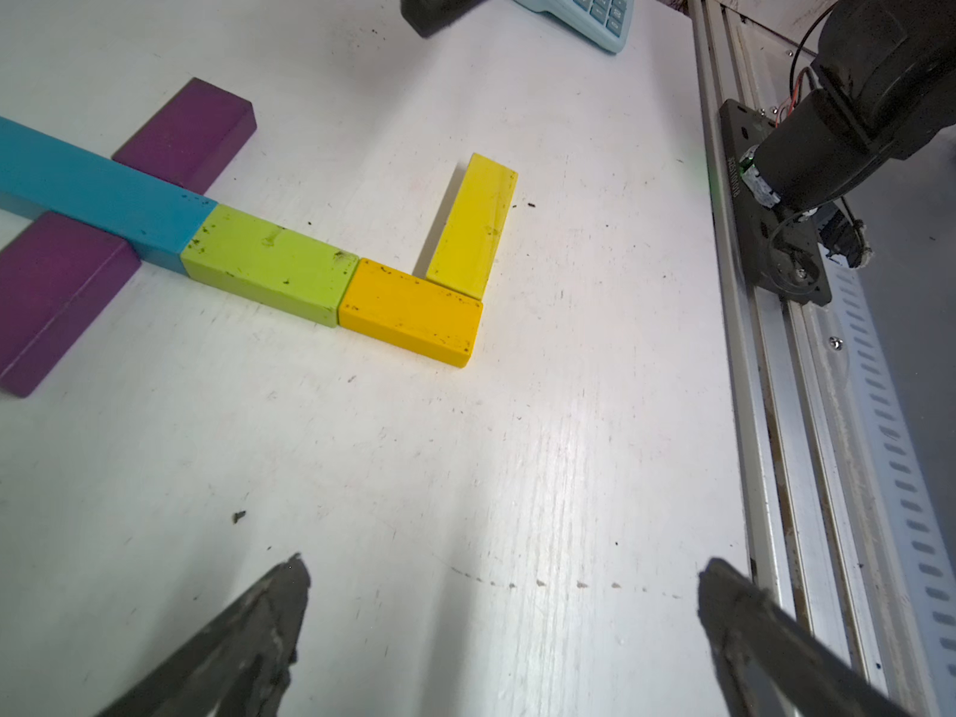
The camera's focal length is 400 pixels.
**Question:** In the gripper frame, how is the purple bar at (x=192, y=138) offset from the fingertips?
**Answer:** 140mm left / 87mm up / 141mm forward

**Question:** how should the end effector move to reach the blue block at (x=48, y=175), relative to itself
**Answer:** 174mm left / 76mm up / 104mm forward

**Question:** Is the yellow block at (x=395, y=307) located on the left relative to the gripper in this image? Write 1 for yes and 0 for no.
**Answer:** 1

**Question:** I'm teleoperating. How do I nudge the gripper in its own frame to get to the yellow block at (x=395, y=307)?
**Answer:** 47mm left / 25mm up / 103mm forward

